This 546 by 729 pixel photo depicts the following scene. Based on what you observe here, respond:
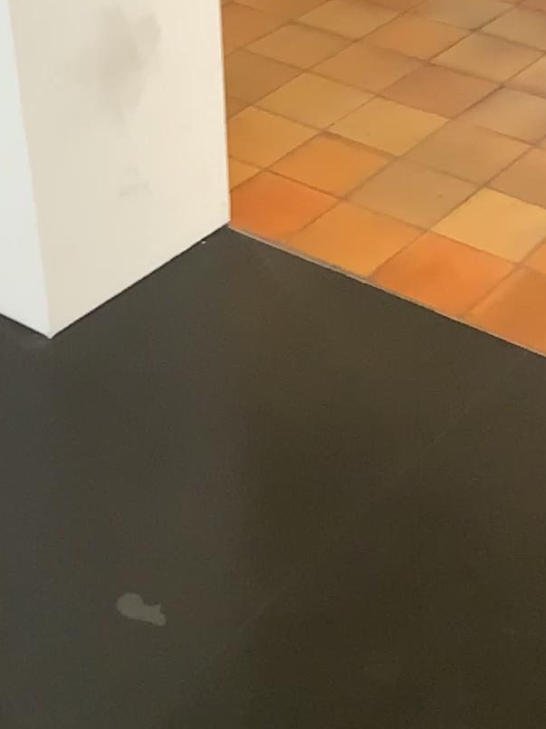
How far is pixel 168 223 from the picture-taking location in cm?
327

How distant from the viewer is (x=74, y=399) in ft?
9.55

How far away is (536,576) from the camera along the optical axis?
2498 mm

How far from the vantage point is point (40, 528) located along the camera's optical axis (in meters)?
2.62

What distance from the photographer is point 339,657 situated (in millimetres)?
2372

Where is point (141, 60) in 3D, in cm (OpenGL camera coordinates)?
(-27, 63, -296)

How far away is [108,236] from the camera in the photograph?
308 cm

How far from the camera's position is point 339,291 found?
319 centimetres

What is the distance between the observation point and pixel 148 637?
242 centimetres

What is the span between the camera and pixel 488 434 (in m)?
2.80

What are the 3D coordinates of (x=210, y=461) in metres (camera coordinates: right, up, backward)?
(-0.12, -0.18, -2.76)
